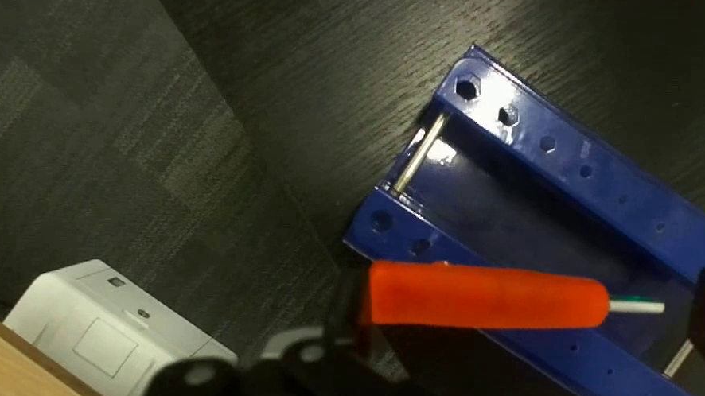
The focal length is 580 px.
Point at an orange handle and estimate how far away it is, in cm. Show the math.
Position in the image: (423, 293)
Endpoints: (487, 328), (490, 268)
Size in pixels = √((490 − 487)² + (328 − 268)²) = 60 px
True size ≈ 1.9 cm
Distance from the camera = focal length × true size / size in pixels = 580 × 1.9 / 60 = 18.4 cm
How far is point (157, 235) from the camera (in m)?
1.34
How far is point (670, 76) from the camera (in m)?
0.34
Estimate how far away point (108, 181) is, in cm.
131.6
